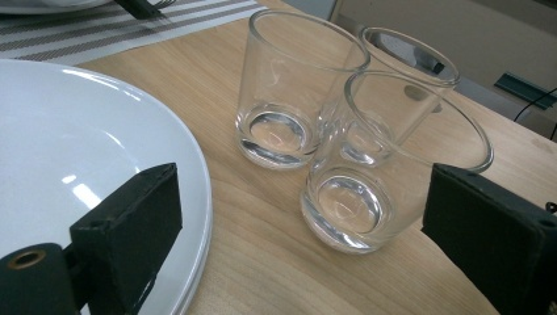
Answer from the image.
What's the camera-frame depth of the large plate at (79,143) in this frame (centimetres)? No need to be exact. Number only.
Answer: 17
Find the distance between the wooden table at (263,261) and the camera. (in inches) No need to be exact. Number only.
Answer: 6
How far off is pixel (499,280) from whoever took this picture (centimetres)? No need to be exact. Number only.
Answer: 7
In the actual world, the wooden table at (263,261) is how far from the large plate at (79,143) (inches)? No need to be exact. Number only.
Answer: 5
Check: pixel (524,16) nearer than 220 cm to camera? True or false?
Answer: True
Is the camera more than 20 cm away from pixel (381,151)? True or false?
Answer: False
